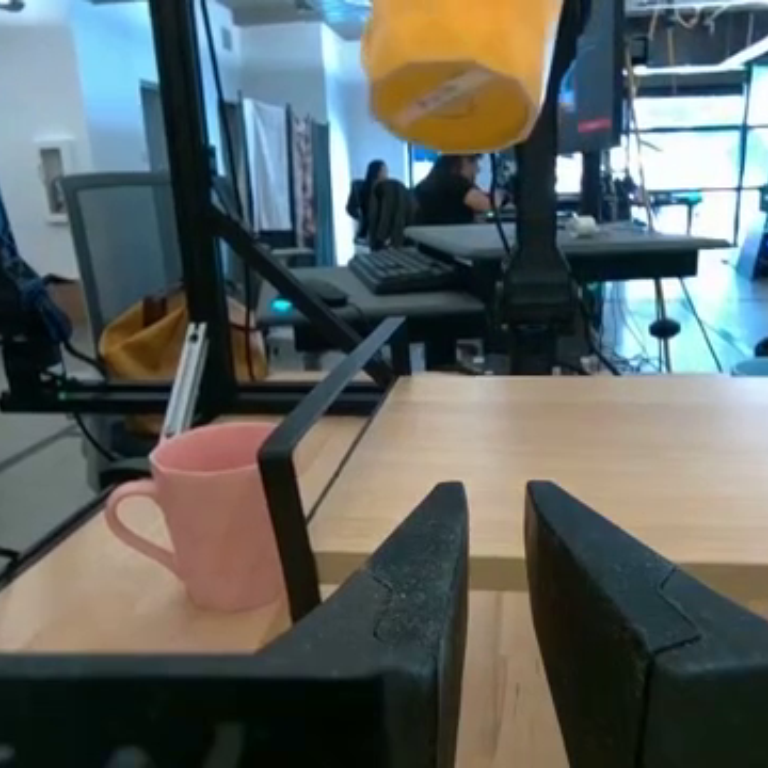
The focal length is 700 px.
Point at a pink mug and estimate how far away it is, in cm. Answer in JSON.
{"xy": [201, 487], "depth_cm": 40.6}
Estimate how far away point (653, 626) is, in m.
0.064
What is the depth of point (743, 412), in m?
0.324
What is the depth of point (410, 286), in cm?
102.6
